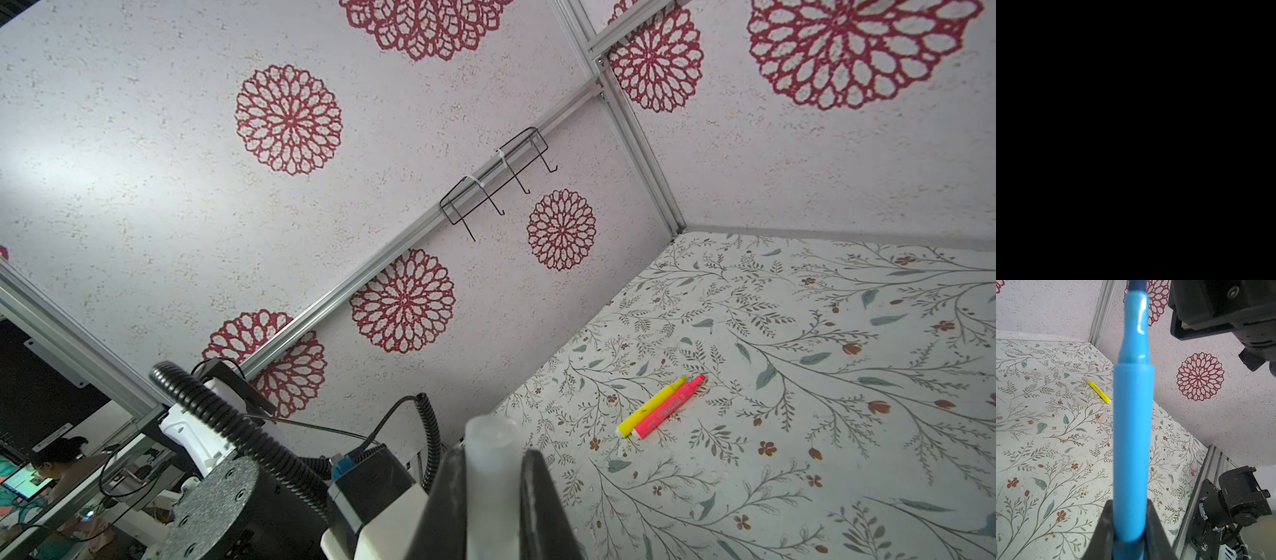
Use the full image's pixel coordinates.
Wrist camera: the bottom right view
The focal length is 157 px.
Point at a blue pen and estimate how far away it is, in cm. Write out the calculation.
Pixel: (1131, 425)
Endpoints: (1113, 419), (1151, 420)
Size in the image = sqrt((1151 - 1113)**2 + (420 - 419)**2) = 38 px
Actual size ~ 1.4 cm
Depth = focal length * actual size / size in the image = 157 * 1.4 / 38 = 5.8 cm
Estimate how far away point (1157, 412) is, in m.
0.621
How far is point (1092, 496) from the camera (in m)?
0.305
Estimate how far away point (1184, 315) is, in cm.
9.4
